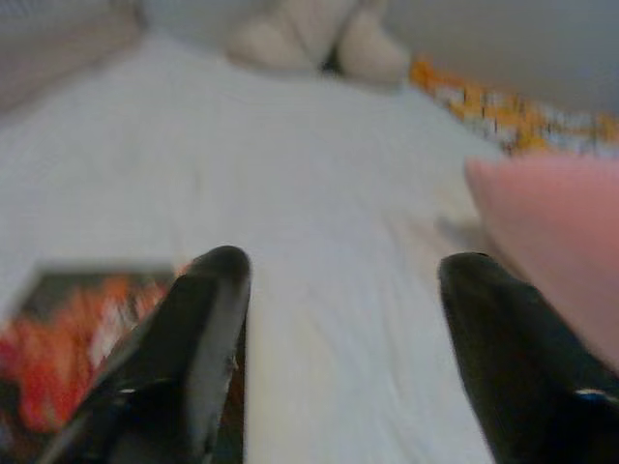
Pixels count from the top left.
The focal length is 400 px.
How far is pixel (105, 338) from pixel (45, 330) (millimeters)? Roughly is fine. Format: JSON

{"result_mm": 34}

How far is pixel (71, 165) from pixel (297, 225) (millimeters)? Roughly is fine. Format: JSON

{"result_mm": 252}

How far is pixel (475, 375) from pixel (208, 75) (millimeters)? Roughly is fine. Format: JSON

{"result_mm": 868}

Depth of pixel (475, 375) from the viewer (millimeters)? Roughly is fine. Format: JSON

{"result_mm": 82}

